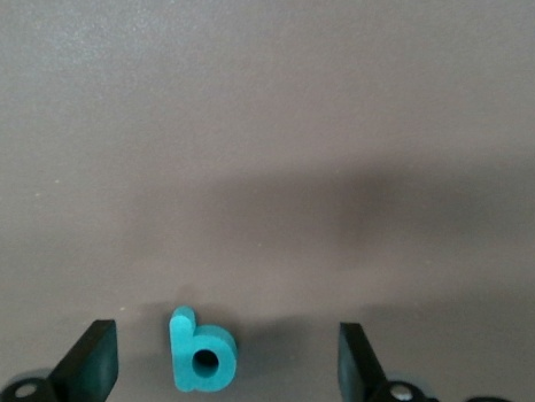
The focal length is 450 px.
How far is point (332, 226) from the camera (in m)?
0.168
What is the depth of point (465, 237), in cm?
16.6
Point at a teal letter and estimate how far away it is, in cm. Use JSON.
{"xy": [204, 349], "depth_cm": 17.5}
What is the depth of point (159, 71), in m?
0.162
